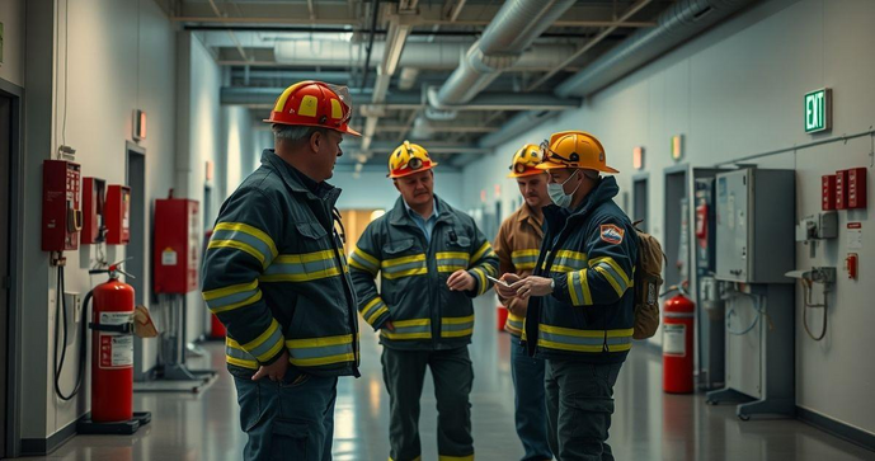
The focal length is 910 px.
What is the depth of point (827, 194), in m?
6.48
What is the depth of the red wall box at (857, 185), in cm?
613.7
